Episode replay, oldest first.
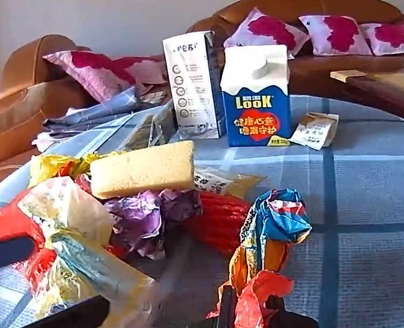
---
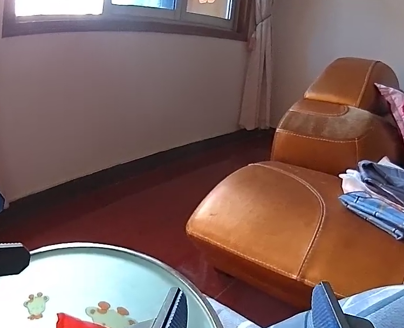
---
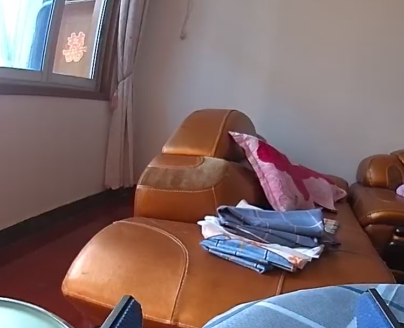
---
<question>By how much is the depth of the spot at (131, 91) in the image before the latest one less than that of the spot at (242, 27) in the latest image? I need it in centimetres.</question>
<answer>78.4cm</answer>
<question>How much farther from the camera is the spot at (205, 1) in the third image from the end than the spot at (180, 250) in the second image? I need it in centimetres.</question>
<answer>121.2cm</answer>
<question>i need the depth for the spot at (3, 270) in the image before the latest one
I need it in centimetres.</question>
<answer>13.5cm</answer>
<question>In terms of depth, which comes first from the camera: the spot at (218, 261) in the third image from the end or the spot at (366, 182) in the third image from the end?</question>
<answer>the spot at (218, 261) in the third image from the end</answer>
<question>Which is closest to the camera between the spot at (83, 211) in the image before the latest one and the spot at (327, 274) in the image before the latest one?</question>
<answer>the spot at (327, 274) in the image before the latest one</answer>
